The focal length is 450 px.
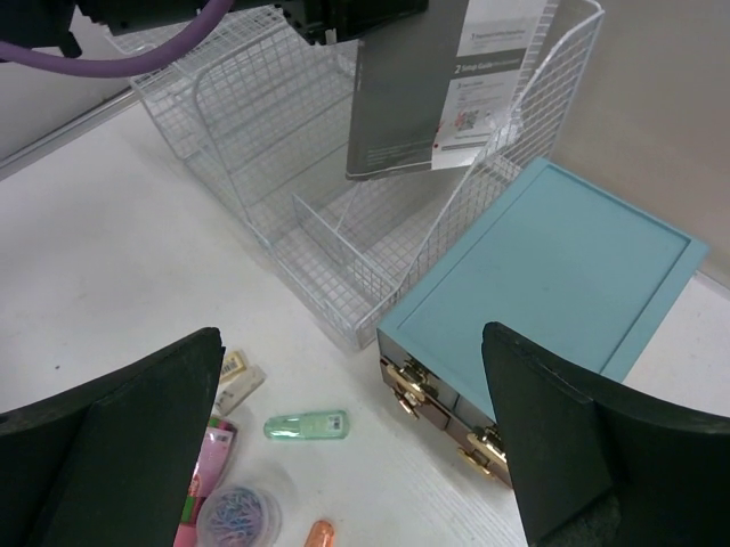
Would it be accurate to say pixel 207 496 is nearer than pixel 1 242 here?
Yes

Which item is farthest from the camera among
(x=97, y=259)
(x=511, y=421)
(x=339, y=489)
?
(x=97, y=259)

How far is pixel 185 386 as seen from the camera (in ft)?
0.391

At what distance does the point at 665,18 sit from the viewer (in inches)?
15.48

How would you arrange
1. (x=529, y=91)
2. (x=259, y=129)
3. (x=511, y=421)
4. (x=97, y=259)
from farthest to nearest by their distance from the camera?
(x=259, y=129) → (x=97, y=259) → (x=529, y=91) → (x=511, y=421)

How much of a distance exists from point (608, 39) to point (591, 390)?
477mm

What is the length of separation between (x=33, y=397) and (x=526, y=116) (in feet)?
1.985

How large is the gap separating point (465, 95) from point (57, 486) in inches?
15.31

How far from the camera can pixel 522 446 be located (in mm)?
112

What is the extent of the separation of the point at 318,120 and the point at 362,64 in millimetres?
363

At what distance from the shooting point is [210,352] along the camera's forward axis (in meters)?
0.138

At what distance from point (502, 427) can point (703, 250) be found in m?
0.334

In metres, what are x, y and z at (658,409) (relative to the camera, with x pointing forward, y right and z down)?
(0.077, 0.050, 0.023)

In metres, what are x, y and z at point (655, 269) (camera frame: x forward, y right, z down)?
(0.357, 0.230, -0.006)

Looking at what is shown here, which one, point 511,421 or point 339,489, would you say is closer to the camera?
point 511,421

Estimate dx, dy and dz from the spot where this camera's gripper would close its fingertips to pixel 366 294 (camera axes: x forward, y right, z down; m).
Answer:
(0.381, 0.005, 0.002)

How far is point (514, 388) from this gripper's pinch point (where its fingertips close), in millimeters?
55

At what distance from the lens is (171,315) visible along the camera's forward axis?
535 mm

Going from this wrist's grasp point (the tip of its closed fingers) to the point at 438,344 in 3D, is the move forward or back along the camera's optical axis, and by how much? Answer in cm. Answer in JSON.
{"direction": "forward", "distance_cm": 19.1}

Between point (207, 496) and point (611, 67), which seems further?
point (611, 67)

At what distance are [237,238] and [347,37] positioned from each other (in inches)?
13.94

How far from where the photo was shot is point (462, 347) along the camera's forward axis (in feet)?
1.110

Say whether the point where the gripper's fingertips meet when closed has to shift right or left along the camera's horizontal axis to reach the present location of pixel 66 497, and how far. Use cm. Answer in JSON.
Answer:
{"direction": "left", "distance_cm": 4.4}

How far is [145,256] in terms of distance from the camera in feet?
1.908

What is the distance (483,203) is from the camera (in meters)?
0.477

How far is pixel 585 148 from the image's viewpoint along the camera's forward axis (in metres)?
0.541

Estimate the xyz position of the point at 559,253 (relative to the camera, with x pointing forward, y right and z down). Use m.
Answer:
(0.371, 0.159, -0.019)
